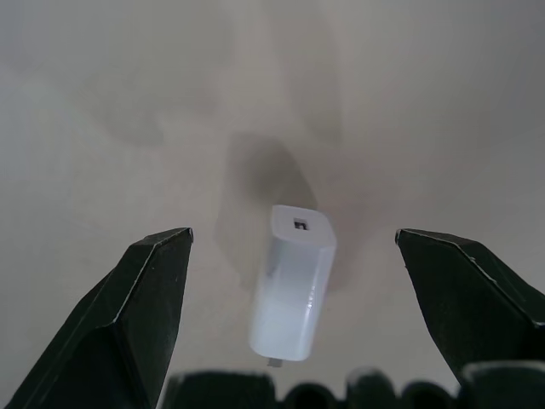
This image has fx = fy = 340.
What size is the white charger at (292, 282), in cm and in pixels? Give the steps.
Actual span ≈ 5.8 cm
Endpoints: (278, 359), (307, 210)
Apparent span = √((307 - 278)² + (359 - 210)²) = 152 px
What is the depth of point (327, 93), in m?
0.132
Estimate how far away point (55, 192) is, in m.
0.142
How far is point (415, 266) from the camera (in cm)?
9.6
